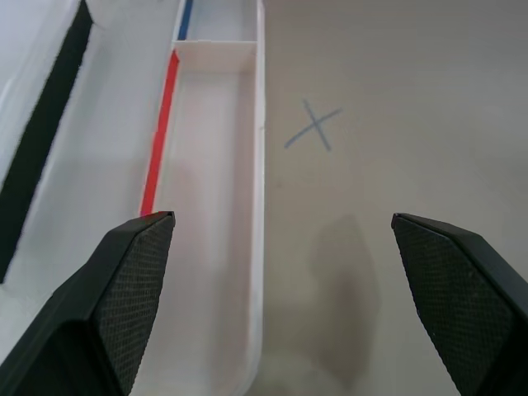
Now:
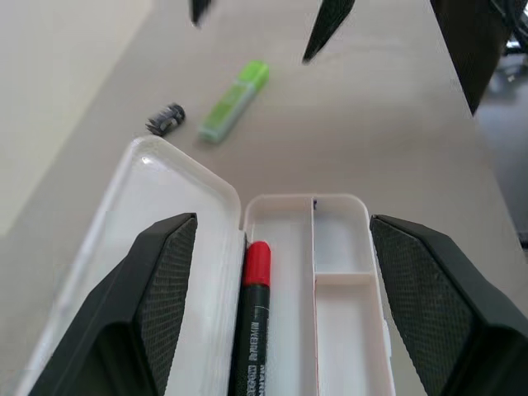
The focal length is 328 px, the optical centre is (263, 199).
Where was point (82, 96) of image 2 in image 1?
out of view
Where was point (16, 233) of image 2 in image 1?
out of view
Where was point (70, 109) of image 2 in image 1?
out of view
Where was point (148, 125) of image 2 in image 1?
out of view
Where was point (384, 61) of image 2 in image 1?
out of view
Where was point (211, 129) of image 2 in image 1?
out of view
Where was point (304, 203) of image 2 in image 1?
out of view
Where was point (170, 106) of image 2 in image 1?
out of view
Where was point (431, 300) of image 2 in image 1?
on the gripper
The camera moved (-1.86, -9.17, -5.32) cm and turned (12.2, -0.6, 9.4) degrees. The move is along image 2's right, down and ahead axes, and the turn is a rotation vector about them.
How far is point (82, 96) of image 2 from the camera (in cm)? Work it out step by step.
Match in image 1: out of view, so can't triangulate
Estimated depth ≈ 37.2 cm
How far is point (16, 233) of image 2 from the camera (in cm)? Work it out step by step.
Match in image 1: out of view, so can't triangulate
Estimated depth ≈ 27.1 cm
